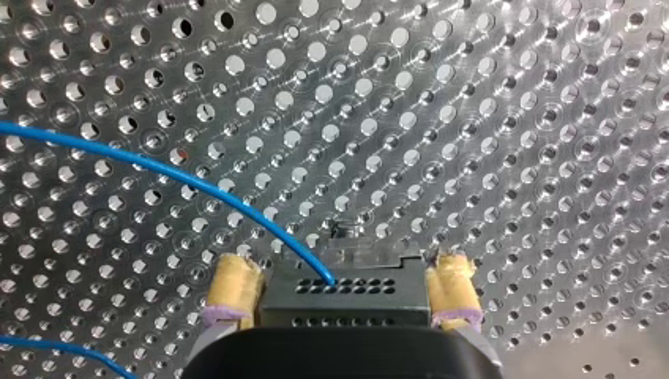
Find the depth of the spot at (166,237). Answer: Close to 25.9 centimeters.
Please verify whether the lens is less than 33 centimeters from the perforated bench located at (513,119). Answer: yes
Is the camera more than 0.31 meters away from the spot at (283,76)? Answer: no
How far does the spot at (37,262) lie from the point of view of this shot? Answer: About 26.6 centimeters.
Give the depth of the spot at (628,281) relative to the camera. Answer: The depth is 27.6 centimeters.
